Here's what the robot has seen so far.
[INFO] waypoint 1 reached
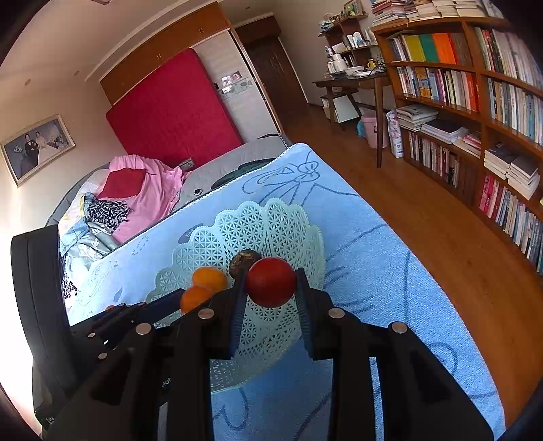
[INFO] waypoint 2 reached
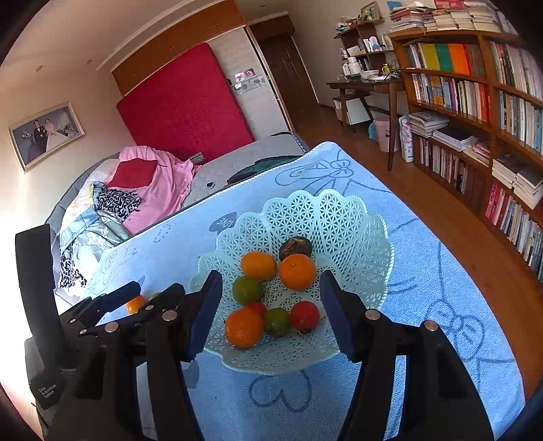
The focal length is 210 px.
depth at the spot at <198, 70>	86.5 inches
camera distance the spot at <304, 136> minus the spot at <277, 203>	105.7 inches
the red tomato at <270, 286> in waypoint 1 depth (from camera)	4.2 inches
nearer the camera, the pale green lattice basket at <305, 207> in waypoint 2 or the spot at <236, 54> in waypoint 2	The pale green lattice basket at <305, 207> in waypoint 2
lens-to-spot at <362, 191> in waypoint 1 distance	54.4 inches
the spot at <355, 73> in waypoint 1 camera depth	48.1 inches
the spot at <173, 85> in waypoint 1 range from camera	88.2 inches
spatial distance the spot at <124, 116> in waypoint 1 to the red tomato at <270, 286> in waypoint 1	143.2 inches
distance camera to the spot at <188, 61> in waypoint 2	82.8 inches
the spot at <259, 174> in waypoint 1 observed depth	18.0 inches
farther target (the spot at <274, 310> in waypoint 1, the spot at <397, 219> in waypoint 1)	The spot at <397, 219> in waypoint 1
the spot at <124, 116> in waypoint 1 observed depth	93.5 inches
